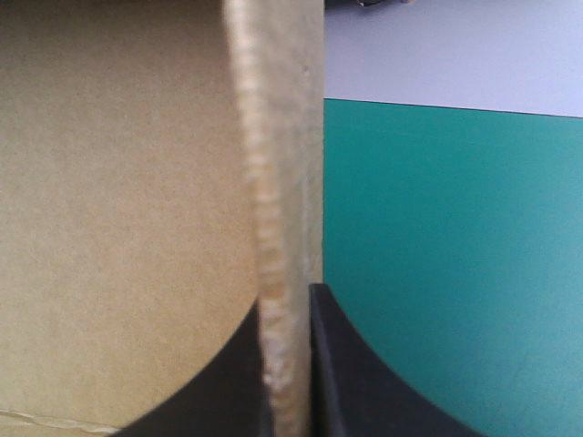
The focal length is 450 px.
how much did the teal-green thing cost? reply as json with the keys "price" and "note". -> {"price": null, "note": "can't tell the price from a photo"}
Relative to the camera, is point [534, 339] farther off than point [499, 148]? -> nope
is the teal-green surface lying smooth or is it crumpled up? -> it looks smooth, not crumpled.
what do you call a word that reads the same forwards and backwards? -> a palindrome
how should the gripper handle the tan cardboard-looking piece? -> hold it gently by the edge so it doesn't get crushed or bent.
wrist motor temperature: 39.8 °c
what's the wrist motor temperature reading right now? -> the wrist motor temperature reads 39.8 °c.
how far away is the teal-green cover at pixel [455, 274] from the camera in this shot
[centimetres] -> Maybe 50.4 cm.
